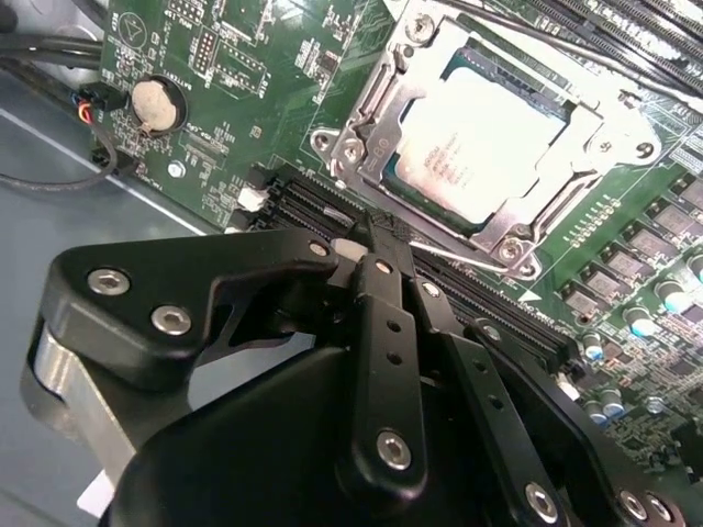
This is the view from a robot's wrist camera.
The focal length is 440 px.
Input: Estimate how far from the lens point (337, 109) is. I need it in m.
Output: around 0.160 metres
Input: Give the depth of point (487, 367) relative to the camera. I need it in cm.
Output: around 9.5 centimetres
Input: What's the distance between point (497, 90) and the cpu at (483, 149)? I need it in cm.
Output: around 1.9 centimetres
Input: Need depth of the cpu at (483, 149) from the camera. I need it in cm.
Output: around 14.5 centimetres
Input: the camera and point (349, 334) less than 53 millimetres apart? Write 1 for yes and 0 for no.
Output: 0
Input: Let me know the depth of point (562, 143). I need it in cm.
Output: around 13.9 centimetres
